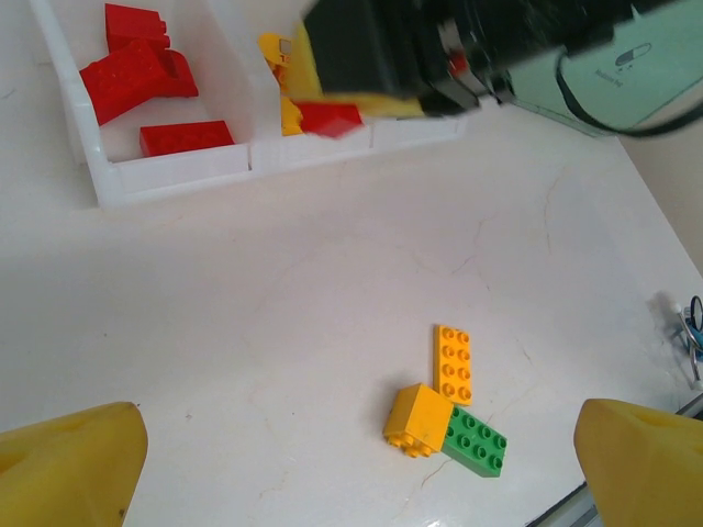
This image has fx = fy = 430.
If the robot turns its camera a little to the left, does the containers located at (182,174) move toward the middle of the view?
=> Yes
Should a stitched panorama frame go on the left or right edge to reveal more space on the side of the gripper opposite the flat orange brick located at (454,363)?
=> Left
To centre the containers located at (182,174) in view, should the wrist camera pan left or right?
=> Left
